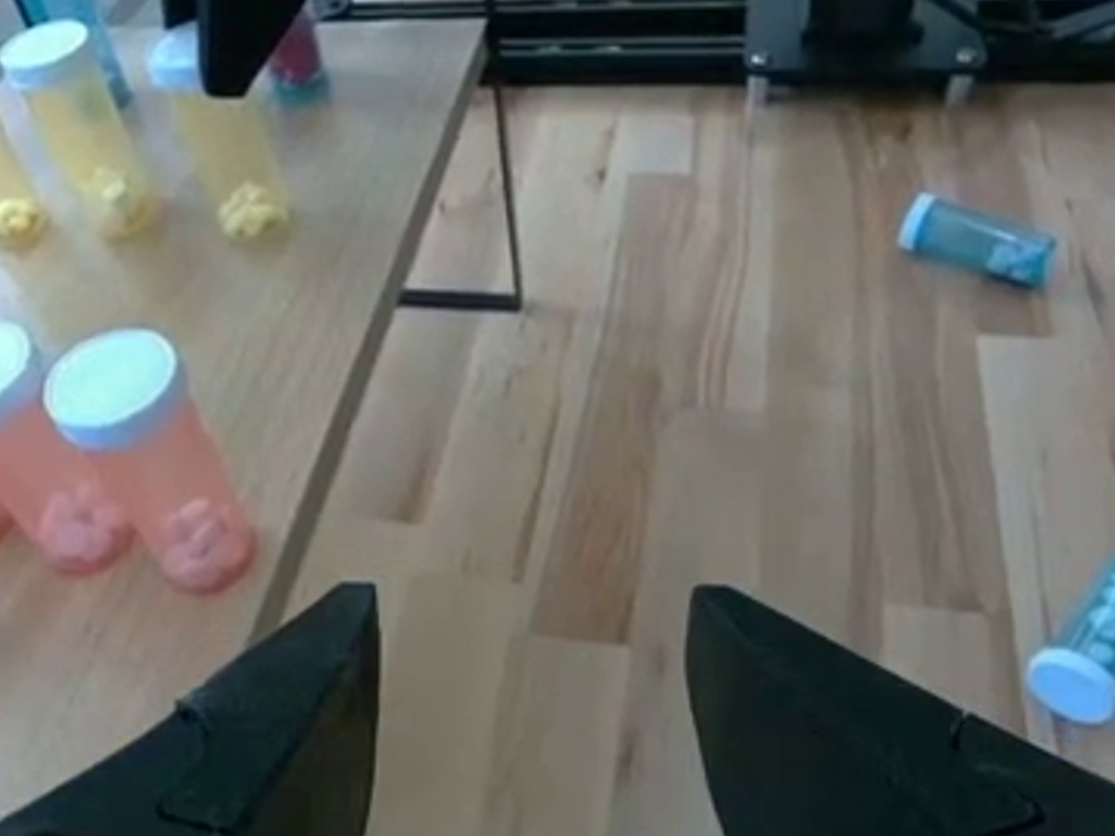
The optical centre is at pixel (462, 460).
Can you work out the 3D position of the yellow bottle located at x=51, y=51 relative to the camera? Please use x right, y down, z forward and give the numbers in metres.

-0.116, -0.115, 0.283

